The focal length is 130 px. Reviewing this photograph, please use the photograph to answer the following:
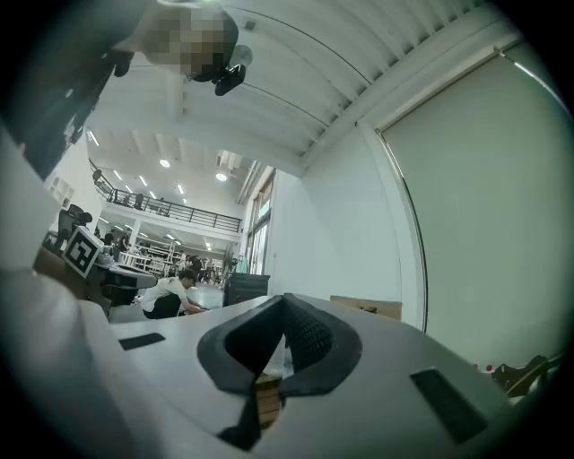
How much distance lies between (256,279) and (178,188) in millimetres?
6622

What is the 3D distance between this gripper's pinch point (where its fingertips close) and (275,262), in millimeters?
2262

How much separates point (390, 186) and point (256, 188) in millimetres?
5709

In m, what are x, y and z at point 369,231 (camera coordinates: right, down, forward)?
(0.627, 0.051, 0.932)

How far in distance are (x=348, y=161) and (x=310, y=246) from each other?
1012 millimetres

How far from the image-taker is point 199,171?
5820 mm

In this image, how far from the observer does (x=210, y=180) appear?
6.220 metres

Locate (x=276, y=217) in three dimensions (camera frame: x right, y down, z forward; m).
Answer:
(-0.207, -0.154, 2.711)

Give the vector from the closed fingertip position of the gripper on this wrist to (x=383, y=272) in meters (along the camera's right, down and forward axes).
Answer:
(0.648, 0.266, 0.658)

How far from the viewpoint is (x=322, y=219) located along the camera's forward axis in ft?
4.816

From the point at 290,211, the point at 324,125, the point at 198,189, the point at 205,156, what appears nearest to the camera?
the point at 324,125

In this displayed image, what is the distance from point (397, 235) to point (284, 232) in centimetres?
168.1

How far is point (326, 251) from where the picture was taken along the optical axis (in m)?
1.308

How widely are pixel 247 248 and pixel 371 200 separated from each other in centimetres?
581.0

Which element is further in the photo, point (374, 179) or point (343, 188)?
point (343, 188)

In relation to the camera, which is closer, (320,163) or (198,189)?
(320,163)

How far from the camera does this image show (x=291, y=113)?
1364mm

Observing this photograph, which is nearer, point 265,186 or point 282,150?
point 282,150

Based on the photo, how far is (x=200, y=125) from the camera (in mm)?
1308

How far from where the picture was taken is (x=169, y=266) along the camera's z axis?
4658 mm

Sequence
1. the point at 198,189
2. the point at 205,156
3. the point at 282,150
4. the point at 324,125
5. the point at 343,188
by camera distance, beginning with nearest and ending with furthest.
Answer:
the point at 343,188 → the point at 324,125 → the point at 282,150 → the point at 205,156 → the point at 198,189

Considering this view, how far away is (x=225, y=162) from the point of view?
17.311 ft

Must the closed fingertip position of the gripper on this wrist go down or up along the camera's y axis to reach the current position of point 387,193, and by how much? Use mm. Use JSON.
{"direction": "up", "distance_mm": 282}

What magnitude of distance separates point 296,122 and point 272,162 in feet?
2.088

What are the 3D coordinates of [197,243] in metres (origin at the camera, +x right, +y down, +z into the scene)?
(-4.748, 0.981, 6.443)

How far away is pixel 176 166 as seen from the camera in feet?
16.610

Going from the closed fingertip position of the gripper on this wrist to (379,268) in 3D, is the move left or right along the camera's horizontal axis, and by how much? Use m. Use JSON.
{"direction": "right", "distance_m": 0.639}
